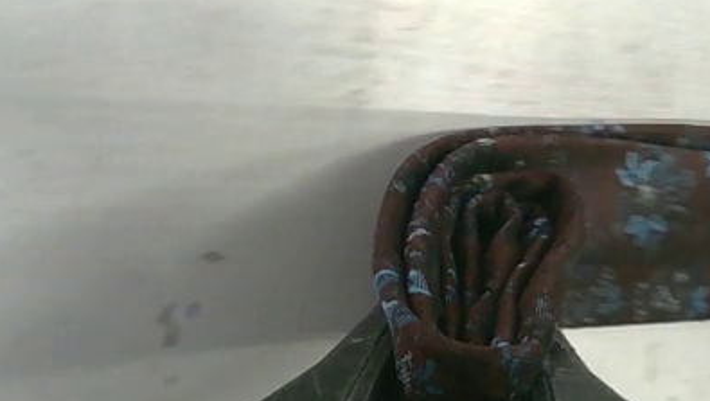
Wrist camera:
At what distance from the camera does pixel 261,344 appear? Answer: approx. 17.4 centimeters
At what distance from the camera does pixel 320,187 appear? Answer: approx. 17.2 centimeters
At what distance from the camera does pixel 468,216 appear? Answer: approx. 14.9 centimeters
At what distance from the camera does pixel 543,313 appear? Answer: approx. 12.7 centimeters
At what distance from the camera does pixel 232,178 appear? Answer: approx. 16.3 centimeters
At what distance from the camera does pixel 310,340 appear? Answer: approx. 17.9 centimeters
